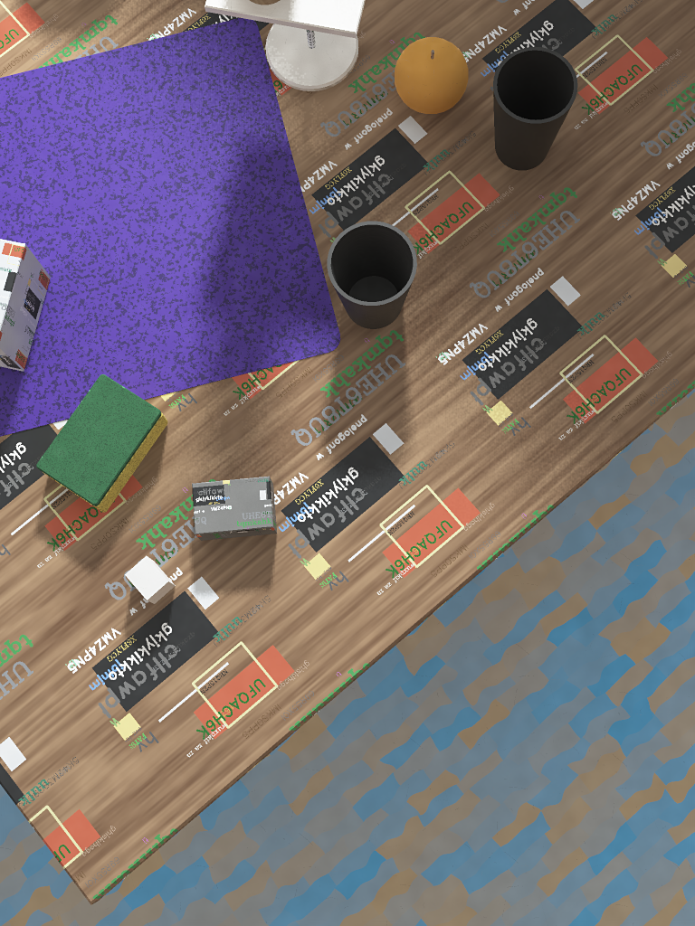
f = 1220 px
> What's the range from the camera to the box at pixel <233, 508>?
(A) 56.7 centimeters
(B) 96.1 centimeters
(B)
> distance from camera to the cup at pixel <534, 97>?
(A) 47.5 centimeters
(B) 22.2 centimeters
(C) 101.6 centimeters
(C)
> I'd like to know the distance between the point at <490, 607> and the cup at pixel <534, 97>.
(A) 146.7 centimeters
(B) 76.4 centimeters
(B)
> Let me know whether the point at <638, 193> is farther from the camera than 60 centimeters.
(A) No
(B) Yes
(B)
> Please report the distance between the lens and the block at pixel <149, 580>.
(A) 193.4 centimeters
(B) 95.4 centimeters
(B)
> I wonder if the point at <89, 500> is further away from the camera than the point at <490, 607>.
(A) Yes
(B) No
(B)
> Work out how far the box at pixel <233, 508> is from the block at pixel <149, 580>.
(A) 8.6 centimeters
(B) 4.5 centimeters
(C) 2.4 centimeters
(D) 16.3 centimeters
(A)
> Give me the range from the camera to the point at <442, 61>.
(A) 100.9 centimeters
(B) 50.5 centimeters
(A)
